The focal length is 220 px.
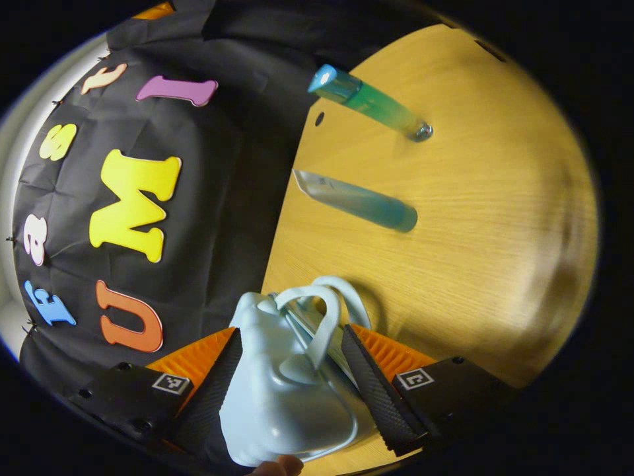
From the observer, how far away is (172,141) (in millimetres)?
435

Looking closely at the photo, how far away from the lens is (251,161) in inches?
21.20

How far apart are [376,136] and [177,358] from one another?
0.373 m

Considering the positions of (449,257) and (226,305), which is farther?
(226,305)

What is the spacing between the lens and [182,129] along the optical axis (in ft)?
1.440

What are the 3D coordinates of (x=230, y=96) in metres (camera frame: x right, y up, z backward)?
(-0.253, 0.506, -0.470)

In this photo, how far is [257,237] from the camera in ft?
1.888

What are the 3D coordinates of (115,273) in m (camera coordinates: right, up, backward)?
(-0.599, -0.121, -0.402)

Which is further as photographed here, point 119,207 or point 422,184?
point 119,207

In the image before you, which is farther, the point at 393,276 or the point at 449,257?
the point at 393,276

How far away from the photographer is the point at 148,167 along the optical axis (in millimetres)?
417

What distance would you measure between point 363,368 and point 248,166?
0.584 meters

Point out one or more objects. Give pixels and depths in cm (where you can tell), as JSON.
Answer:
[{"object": "desk", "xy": [466, 218], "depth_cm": 15.2}, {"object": "blue tube", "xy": [357, 201]}, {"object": "green bottle", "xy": [370, 104]}, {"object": "pale-blue suitcase", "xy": [275, 390]}]

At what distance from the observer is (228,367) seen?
0.093 metres

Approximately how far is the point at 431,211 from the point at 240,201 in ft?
1.600

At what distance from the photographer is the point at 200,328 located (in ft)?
1.702

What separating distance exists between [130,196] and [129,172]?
8.5cm

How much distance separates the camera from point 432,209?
190mm
